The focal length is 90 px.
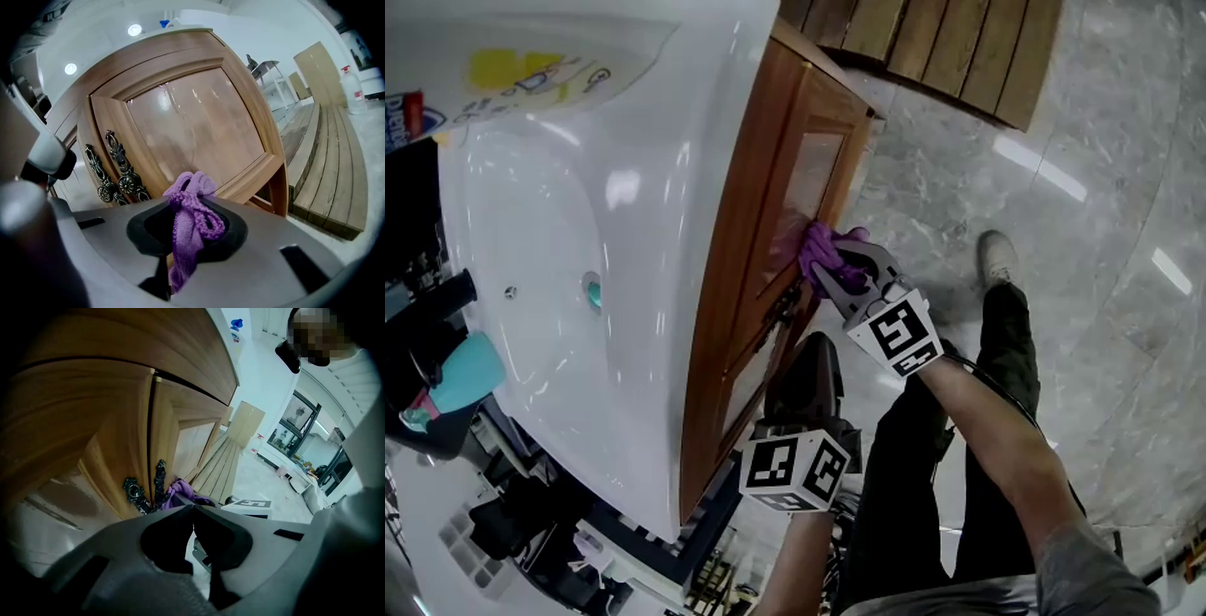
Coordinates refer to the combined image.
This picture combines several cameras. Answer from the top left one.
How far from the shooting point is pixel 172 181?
0.116 m

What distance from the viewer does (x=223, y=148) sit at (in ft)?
0.422

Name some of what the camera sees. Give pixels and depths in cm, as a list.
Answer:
- ornate handles [125, 181]: 8.3 cm
- purple cloth [189, 224]: 6.4 cm

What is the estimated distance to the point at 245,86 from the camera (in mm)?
128

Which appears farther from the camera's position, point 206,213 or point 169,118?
point 169,118

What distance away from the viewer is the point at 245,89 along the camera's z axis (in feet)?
0.423

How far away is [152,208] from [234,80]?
21.3 centimetres

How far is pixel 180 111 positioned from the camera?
116 mm

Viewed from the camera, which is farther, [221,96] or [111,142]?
[221,96]

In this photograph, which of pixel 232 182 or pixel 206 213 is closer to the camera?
pixel 206 213

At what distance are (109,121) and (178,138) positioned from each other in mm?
97

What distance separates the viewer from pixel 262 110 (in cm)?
13.3

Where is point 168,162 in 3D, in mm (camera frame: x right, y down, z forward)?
(-29, 16, 115)

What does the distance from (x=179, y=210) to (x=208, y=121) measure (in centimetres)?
11.4

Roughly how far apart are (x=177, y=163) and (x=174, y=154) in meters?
0.012

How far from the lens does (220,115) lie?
0.127 meters

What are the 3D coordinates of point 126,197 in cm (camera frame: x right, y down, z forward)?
(-8.4, 6.2, 9.6)

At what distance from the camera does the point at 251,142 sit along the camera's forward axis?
0.138m
